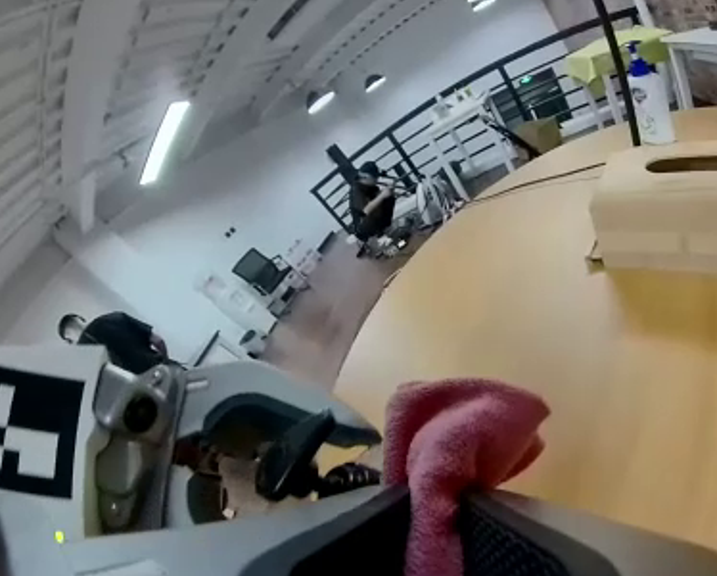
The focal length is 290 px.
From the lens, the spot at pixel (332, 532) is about 61 millimeters away.
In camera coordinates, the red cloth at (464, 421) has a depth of 88 millimeters.
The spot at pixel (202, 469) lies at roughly 136 millimeters from the camera.
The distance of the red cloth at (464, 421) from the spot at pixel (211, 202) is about 4953 millimeters.
